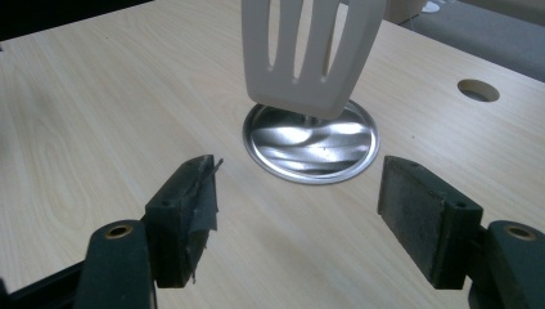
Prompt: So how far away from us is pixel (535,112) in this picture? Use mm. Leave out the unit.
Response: 326

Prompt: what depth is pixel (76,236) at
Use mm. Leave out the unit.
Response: 230

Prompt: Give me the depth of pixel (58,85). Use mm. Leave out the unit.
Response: 363

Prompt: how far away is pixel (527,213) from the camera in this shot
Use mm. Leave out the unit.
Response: 242

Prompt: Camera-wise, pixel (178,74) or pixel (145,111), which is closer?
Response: pixel (145,111)

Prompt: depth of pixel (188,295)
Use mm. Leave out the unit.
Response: 201

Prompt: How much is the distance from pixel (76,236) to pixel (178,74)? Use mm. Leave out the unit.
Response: 233

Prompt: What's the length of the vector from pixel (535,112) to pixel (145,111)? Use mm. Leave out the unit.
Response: 458

